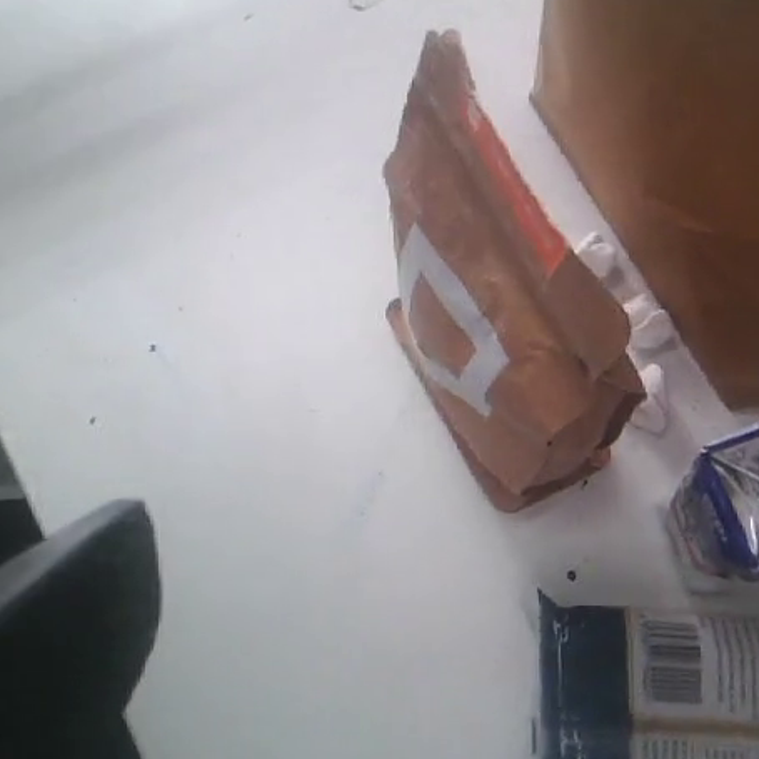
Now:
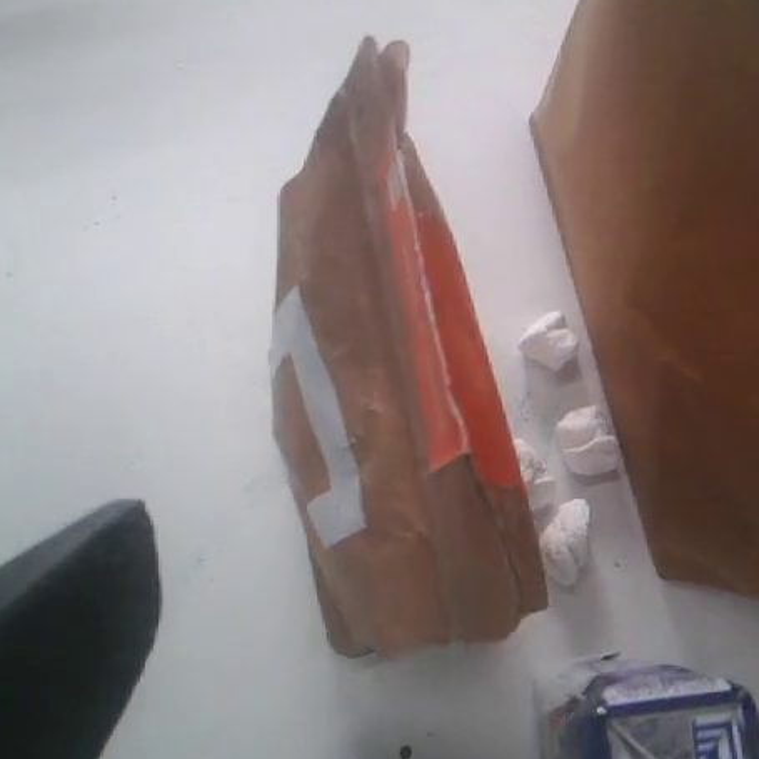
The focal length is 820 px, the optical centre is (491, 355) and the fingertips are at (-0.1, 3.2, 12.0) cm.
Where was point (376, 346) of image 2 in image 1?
[484, 234]
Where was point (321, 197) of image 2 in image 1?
[417, 155]
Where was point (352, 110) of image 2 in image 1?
[428, 85]
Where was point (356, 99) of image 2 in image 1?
[429, 75]
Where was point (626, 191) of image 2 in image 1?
[621, 112]
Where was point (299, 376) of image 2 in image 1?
[431, 283]
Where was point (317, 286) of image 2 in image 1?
[430, 216]
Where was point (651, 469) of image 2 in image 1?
[698, 322]
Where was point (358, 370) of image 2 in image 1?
[475, 259]
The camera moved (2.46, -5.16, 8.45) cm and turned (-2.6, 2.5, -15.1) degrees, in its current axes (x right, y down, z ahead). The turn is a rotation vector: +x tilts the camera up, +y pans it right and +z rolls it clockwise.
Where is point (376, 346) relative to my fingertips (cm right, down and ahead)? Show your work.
Same point in image 1: (484, 234)
Lens distortion: small
Without the rotation = (484, 234) rotated by (2.6, -2.5, 15.1) degrees = (485, 194)
Parallax in y = 194 - 346 = -152 px
Pixels from centre = 194 - 355 = -161 px
Depth = (focal length * move down - pixels from centre * move ahead) / parallax = (820 * (-5.16) - (-161) * 8.45) / (-152) = (-4231.2 - (-1360.45)) / (-152) = -2870.75 / (-152) = 18.9 cm
Right of the camera = (x - centre x) * depth / focal length = (376 - 491) * 18.9 / 820 = -2.7 cm
Down from the camera = (y - centre y) * depth / focal length = (346 - 355) * 18.9 / 820 = -0.2 cm
Offset = (right, down, depth) - fingertips = (-2.7, -0.2, 18.9) - (-0.1, 3.2, 12.0) = (-2.6, -3.4, 6.9) cm
Between the fingers? no
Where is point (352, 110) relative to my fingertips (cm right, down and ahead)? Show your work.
Same point in image 1: (428, 85)
Lens distortion: small
Without the rotation = (428, 85) rotated by (2.6, -2.5, 15.1) degrees = (470, 31)
Parallax in x = 470 - 352 = 118 px
Pixels from centre = 470 - 491 = -21 px
Depth = (focal length * move right - pixels from centre * move ahead) / parallax = (820 * 2.46 - (-21) * 8.45) / 118 = (2017.2 - (-177.45)) / 118 = 2194.65 / 118 = 18.6 cm
Right of the camera = (x - centre x) * depth / focal length = (352 - 491) * 18.6 / 820 = -3.2 cm
Down from the camera = (y - centre y) * depth / focal length = (110 - 355) * 18.6 / 820 = -5.6 cm
Offset = (right, down, depth) - fingertips = (-3.2, -5.6, 18.6) - (-0.1, 3.2, 12.0) = (-3.1, -8.8, 6.6) cm
Between the fingers? no
